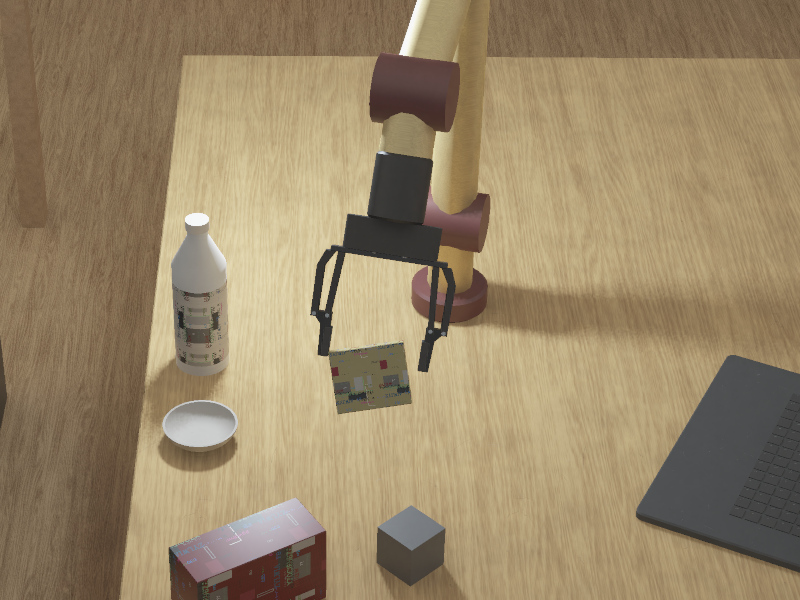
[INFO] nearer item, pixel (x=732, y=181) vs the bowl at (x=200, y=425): bowl at (x=200, y=425)
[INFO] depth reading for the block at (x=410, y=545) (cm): 217
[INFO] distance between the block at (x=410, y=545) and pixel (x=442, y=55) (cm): 55
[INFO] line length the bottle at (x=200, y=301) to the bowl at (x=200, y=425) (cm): 16
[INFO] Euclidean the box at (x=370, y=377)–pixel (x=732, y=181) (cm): 97
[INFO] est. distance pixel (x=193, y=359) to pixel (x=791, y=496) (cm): 77
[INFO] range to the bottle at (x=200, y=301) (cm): 244
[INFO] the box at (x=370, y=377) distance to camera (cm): 217
